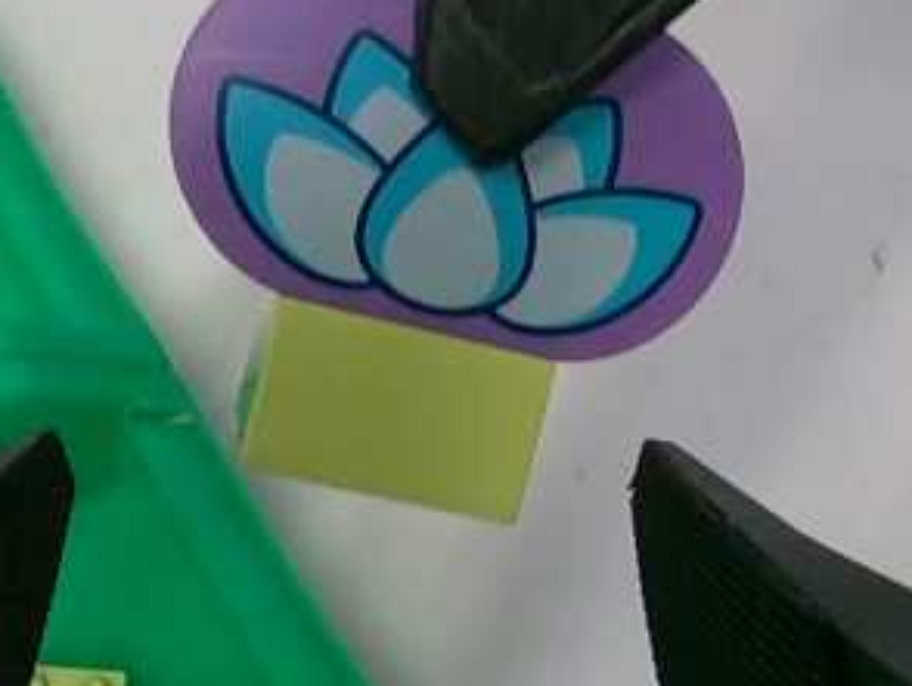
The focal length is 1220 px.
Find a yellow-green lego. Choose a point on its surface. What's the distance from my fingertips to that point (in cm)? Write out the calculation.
Where the fingertips would meet: pixel (344, 466), depth: about 14.9 cm
Yellow-green lego: pixel (367, 405), depth: about 13.0 cm
Forward = object depth - fingertip depth = 13.0 - 14.9 = -1.9 cm
Right of the fingertips: about 0.3 cm
Down from the fingertips: about -0.9 cm
Total distance = sqrt(forward^2 + right^2 + down^2) = sqrt((-1.9)^2 + 0.3^2 + (-0.9)^2) = 2.1 cm
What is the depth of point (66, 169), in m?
0.406
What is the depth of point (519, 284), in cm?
13.0
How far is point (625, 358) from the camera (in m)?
0.390
